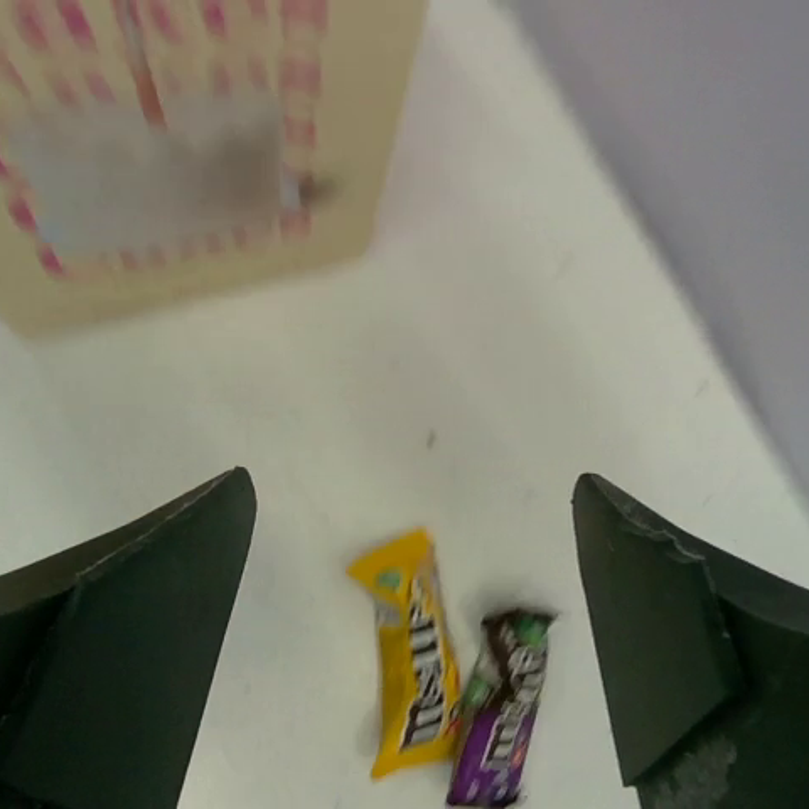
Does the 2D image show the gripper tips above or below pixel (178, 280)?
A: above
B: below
B
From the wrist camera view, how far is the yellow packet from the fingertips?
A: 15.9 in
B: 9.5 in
B
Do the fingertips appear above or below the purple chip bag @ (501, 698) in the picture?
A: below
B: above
B
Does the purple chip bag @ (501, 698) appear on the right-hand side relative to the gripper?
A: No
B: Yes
B
